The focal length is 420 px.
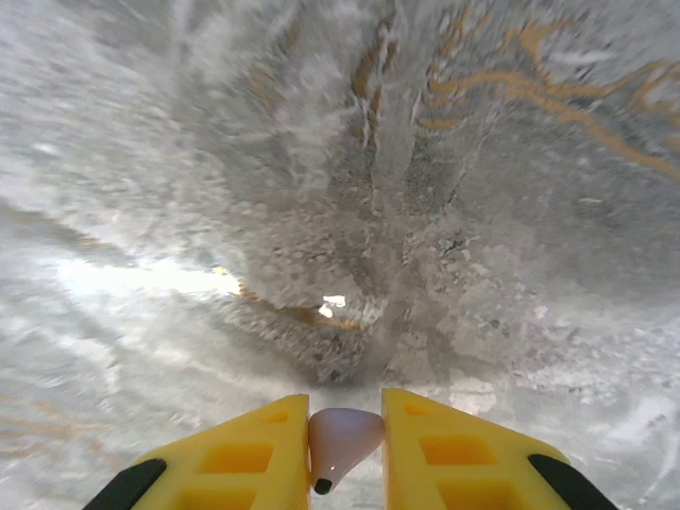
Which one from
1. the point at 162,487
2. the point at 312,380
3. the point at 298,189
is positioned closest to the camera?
the point at 162,487

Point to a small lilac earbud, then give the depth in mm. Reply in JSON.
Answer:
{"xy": [342, 438], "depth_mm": 86}

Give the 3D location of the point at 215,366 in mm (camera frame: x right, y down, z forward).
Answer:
(-30, 26, 98)

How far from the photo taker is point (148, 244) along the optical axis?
0.275 feet

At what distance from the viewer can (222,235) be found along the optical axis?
0.08 meters

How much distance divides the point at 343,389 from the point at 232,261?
0.04 metres

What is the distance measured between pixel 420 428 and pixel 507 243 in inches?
1.57

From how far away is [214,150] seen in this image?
0.246 feet

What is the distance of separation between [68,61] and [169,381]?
0.233 feet

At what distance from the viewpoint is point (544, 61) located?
6.8 cm

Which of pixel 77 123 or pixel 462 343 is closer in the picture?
pixel 77 123

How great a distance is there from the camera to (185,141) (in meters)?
0.07

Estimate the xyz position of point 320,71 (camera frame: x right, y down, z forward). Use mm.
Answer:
(-4, -31, 69)

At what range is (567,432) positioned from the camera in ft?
0.36

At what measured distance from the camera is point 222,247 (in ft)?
0.28

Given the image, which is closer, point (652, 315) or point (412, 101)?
point (412, 101)

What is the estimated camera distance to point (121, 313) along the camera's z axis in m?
0.09

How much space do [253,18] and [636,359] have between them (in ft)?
0.36
